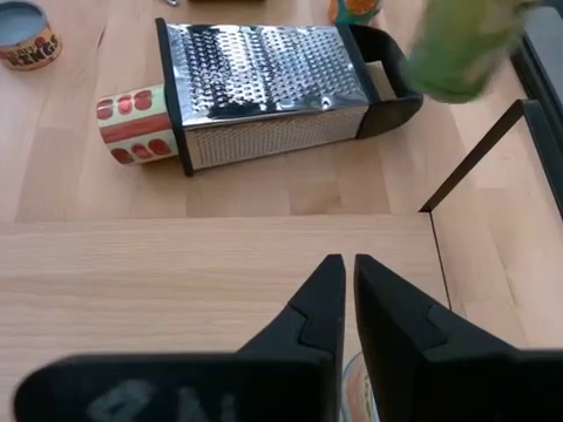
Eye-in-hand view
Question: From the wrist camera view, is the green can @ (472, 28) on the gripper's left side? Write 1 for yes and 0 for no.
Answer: 0

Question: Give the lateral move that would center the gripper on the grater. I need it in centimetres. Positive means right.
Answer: -5.2

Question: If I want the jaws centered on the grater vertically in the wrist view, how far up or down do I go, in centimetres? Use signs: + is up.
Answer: 3.4

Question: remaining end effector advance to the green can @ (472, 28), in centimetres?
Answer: 15.8

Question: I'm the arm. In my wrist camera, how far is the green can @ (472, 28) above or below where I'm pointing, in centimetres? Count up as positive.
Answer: 7.8

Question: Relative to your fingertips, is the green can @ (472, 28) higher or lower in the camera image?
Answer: higher

